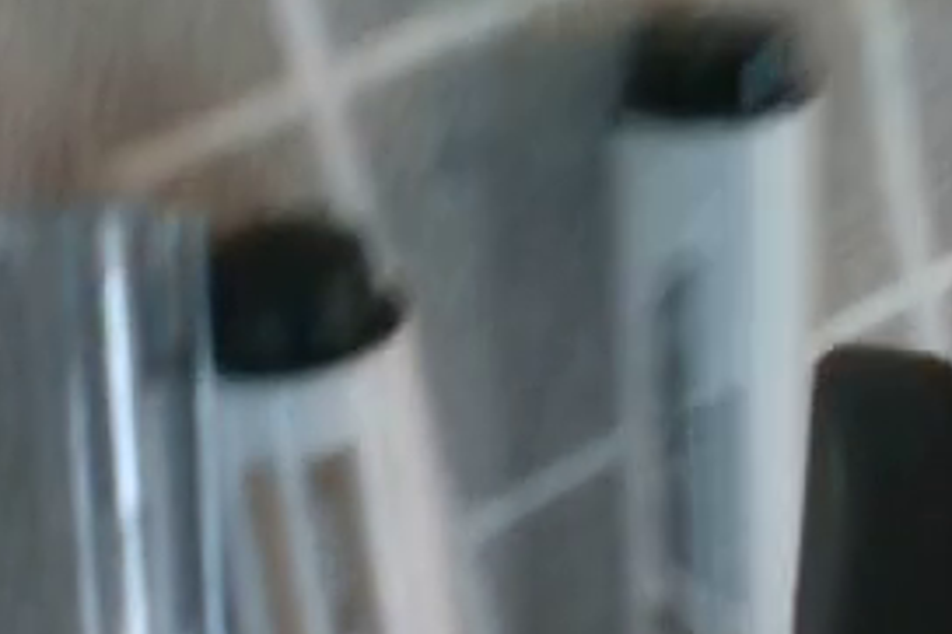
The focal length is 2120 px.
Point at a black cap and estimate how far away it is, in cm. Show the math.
Pixel: (302, 306)
Edge pixels: (215, 297), (393, 297)
Span in pixels = 393 − 215 = 178 px
True span ≈ 1.4 cm
Distance from the camera = focal length × true span / span in pixels = 2120 × 1.4 / 178 = 16.7 cm
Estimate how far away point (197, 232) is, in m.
0.167
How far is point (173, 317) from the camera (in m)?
0.164
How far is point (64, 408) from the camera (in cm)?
16.7
